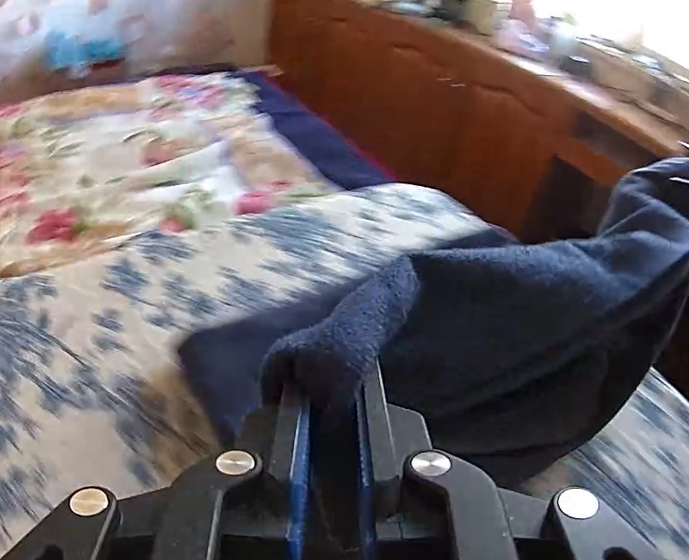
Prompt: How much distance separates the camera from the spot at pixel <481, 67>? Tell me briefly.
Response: Its depth is about 1.27 m.

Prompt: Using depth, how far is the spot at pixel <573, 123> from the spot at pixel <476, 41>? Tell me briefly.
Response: About 0.44 m.

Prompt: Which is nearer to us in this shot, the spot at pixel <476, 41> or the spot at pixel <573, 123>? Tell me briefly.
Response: That's the spot at pixel <573, 123>.

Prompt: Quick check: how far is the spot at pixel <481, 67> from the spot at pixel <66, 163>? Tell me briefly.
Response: Approximately 1.14 m.

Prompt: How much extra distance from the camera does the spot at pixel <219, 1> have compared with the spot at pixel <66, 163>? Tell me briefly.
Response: Approximately 0.90 m.

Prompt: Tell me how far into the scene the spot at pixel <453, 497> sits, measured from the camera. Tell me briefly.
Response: Roughly 0.07 m.

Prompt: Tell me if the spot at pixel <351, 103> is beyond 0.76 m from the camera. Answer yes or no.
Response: Yes

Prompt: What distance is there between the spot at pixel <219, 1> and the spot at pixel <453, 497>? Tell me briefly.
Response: Estimated: 2.17 m.

